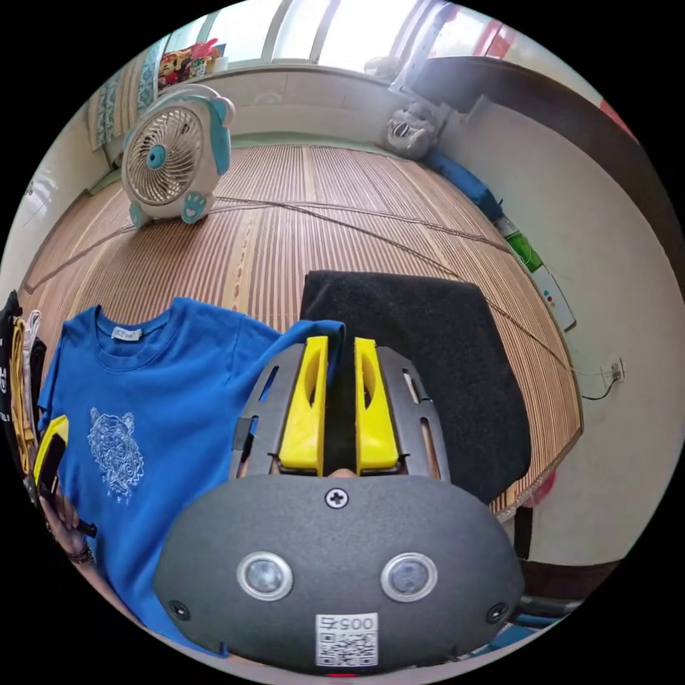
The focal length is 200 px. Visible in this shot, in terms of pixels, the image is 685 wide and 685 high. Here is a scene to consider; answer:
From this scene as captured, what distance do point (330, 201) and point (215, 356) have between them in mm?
504

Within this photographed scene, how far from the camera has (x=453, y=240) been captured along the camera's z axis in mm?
542

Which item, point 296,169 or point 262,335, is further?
point 296,169

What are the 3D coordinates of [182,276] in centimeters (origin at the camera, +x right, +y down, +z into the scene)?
(-32.5, -14.1, 30.5)

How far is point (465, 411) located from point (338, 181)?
2.516ft

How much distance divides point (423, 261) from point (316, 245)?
0.258 meters

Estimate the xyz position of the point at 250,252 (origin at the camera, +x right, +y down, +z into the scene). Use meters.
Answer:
(-0.195, -0.194, 0.356)

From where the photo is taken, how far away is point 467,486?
21.6 cm

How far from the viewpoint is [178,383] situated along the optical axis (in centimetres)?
23.3

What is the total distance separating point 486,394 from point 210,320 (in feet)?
1.515

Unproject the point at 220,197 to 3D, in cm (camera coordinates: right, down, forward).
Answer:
(-36.7, -44.1, 42.2)

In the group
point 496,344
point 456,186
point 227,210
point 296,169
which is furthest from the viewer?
point 456,186

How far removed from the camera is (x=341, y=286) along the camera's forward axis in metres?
0.277

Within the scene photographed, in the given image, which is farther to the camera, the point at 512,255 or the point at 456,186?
the point at 456,186

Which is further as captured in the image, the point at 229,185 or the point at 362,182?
the point at 362,182

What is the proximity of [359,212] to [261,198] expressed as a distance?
0.922 feet

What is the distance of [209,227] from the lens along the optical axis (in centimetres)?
36.8

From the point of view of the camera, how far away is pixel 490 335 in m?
0.312

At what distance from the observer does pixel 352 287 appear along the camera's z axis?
0.281m

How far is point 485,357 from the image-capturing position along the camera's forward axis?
29.6 centimetres

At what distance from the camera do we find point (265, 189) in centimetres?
46.6

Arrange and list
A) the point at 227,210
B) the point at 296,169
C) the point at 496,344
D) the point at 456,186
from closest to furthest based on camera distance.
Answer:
1. the point at 496,344
2. the point at 227,210
3. the point at 296,169
4. the point at 456,186

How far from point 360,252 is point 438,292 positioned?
0.191 meters
